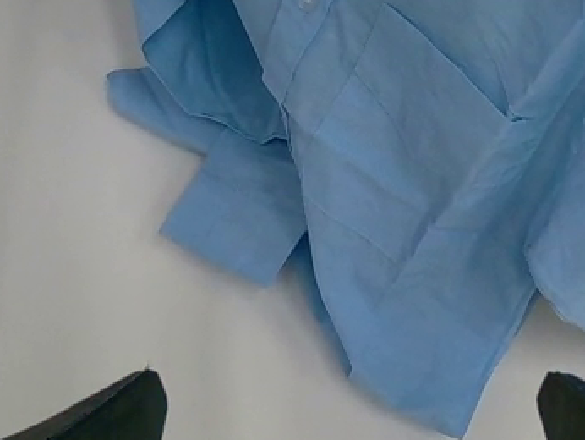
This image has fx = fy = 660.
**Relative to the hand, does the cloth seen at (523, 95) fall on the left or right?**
Confirmed: right.

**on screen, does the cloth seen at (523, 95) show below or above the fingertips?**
The cloth seen at (523, 95) appears above the fingertips in the image.

